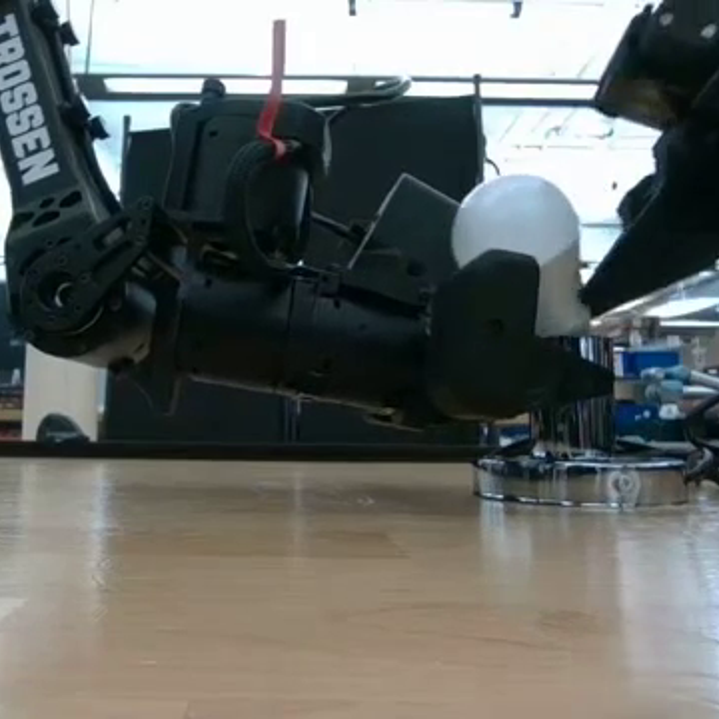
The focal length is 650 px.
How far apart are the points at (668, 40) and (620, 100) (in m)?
0.052
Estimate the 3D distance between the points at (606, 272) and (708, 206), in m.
0.047
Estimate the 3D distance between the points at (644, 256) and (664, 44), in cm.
9.3
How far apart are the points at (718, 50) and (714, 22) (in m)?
0.013
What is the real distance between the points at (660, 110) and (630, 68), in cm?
3.6
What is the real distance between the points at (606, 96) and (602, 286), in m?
0.112
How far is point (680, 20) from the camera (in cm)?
28.2
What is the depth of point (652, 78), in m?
0.301
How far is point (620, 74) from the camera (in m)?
0.307
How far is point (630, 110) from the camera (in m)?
0.339
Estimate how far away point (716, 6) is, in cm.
27.8
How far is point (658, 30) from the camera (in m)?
0.285
